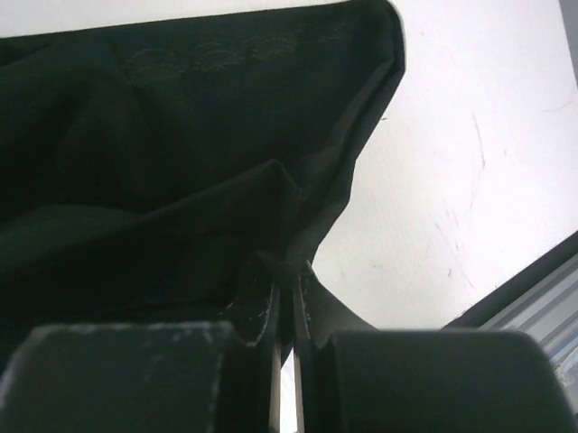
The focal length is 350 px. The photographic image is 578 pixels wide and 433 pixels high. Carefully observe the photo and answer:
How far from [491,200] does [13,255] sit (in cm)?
34.4

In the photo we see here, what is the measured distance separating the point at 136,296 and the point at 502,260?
0.30 metres

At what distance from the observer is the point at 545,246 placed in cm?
33.4

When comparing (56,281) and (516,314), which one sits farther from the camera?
(516,314)

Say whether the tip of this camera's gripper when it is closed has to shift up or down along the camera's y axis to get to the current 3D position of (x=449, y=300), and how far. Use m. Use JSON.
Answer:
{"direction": "down", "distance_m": 0.050}

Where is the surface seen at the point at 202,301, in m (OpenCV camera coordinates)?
(-0.050, 0.046, 0.202)

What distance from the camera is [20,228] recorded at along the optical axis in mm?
180

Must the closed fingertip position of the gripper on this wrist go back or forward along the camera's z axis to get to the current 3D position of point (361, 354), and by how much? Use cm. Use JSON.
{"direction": "back", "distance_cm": 11.8}

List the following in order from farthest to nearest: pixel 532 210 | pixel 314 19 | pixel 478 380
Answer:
pixel 532 210, pixel 314 19, pixel 478 380

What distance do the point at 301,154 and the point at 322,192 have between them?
28 mm

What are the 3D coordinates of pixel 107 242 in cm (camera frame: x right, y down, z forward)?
(-9.8, 1.1, 18.7)

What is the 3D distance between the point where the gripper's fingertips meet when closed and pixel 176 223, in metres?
0.08

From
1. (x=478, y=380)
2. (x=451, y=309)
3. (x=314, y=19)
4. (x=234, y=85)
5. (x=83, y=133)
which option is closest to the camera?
(x=478, y=380)

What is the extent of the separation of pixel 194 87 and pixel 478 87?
232mm

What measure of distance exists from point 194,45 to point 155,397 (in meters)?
0.22

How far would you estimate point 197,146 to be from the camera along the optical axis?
0.20 meters

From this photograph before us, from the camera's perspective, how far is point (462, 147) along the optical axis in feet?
0.95

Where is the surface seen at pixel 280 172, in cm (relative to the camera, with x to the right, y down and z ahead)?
(-0.6, -3.0, 21.7)

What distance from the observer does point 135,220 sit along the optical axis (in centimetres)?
19.1

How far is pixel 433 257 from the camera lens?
0.29 metres

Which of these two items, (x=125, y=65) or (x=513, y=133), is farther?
(x=513, y=133)

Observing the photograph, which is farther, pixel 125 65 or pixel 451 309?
pixel 451 309

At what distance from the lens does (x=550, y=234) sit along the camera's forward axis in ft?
1.10

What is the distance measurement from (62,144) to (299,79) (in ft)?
0.47

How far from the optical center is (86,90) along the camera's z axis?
18.1 centimetres

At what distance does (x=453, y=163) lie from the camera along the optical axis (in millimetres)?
288

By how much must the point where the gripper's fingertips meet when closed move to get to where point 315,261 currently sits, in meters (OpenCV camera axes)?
(0.020, 0.011, 0.102)
